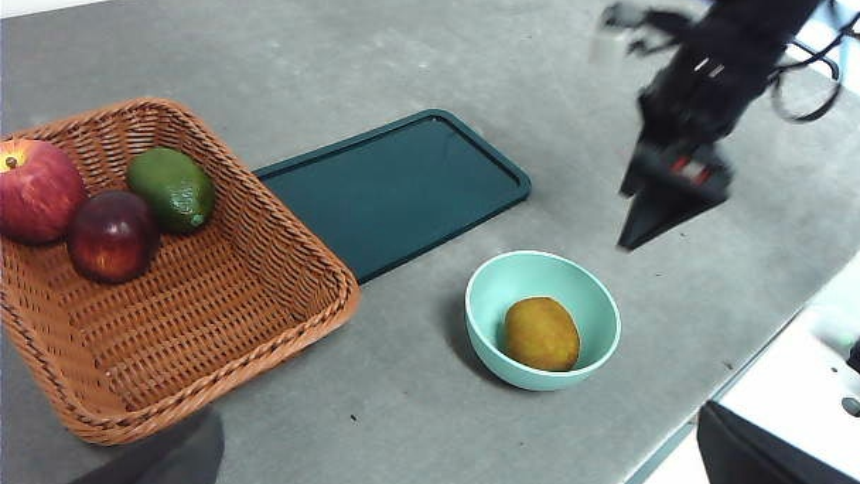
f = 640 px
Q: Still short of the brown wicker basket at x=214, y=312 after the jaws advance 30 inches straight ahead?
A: no
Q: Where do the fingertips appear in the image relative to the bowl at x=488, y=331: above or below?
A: below
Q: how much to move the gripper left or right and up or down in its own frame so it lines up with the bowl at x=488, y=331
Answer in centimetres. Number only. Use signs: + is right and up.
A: 1.9, -15.7
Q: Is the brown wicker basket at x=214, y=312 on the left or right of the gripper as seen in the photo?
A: left
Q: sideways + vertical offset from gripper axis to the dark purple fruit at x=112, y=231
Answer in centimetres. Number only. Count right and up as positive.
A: -24.7, -6.3
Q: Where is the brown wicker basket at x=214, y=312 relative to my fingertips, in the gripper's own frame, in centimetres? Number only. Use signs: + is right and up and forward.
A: -18.9, -13.0, 33.9
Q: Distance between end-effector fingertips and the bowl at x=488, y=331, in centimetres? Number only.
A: 39.1
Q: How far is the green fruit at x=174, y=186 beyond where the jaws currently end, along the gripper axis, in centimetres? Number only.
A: 38.1
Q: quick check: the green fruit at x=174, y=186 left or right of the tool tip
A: left
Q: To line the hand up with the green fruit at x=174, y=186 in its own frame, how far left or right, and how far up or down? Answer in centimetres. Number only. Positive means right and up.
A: -22.3, -4.4
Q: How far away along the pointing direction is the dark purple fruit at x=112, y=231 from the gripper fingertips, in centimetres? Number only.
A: 32.7
